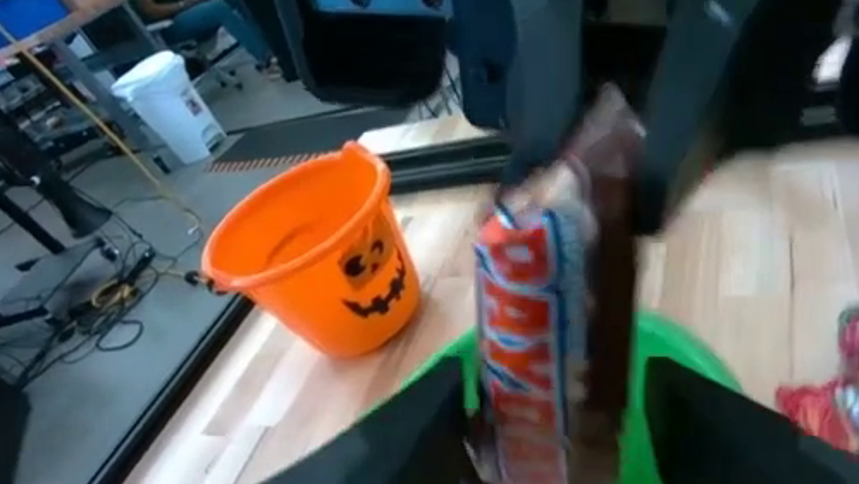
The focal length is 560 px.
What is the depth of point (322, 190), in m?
0.520
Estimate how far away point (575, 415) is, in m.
0.090
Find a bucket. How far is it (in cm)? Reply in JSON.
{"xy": [353, 295], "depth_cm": 44.1}
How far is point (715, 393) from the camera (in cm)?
8.7
